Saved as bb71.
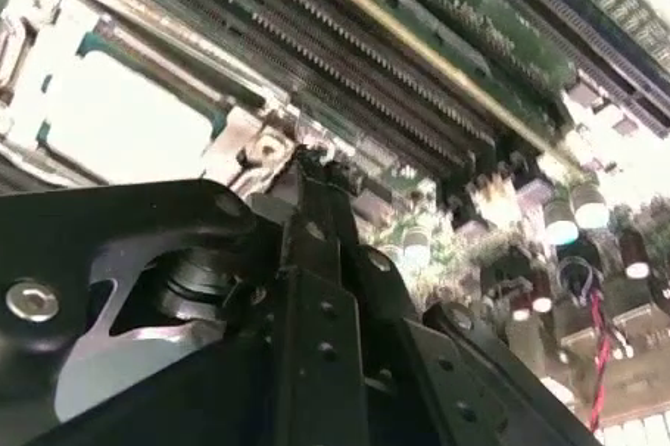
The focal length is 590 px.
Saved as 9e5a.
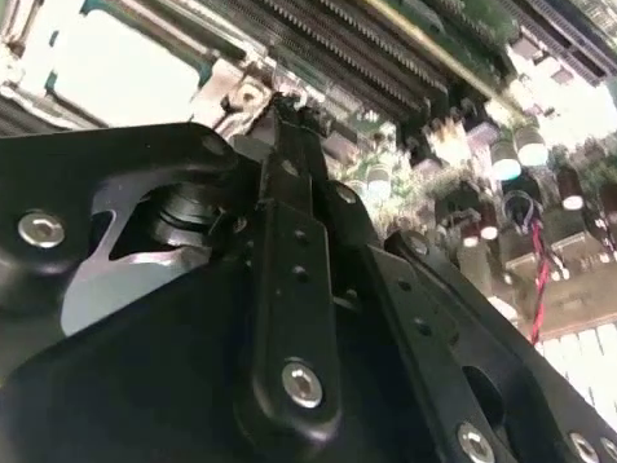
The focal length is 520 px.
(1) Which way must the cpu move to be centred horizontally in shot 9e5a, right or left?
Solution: right
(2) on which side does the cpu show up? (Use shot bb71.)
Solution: left
